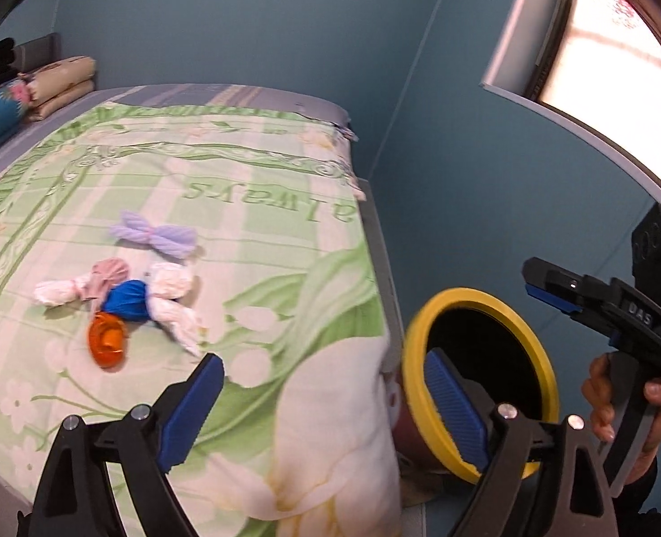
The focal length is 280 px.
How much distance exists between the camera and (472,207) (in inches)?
28.03

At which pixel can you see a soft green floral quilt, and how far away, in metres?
(242, 191), 0.495 metres

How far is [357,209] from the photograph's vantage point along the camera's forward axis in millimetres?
560

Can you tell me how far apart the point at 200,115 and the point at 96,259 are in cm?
63.6

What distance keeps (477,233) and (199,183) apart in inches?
27.23

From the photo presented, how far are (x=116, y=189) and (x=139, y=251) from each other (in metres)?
0.216

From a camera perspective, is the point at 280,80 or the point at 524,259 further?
the point at 280,80

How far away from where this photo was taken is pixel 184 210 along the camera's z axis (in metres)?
0.424

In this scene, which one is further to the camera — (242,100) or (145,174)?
(242,100)

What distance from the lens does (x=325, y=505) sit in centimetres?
19.0

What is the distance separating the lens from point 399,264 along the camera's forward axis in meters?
1.134

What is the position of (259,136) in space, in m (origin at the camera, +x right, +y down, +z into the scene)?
(-0.194, -0.371, 0.690)

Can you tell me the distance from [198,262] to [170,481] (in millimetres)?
287

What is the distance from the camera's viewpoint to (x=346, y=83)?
1.351m

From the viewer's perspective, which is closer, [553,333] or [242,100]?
[553,333]

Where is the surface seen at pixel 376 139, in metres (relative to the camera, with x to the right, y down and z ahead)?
(0.295, -0.821, 1.601)

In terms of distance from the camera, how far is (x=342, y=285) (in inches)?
15.92

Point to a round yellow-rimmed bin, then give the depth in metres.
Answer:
(543,357), 0.318 metres

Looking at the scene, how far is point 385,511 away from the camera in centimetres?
20.9
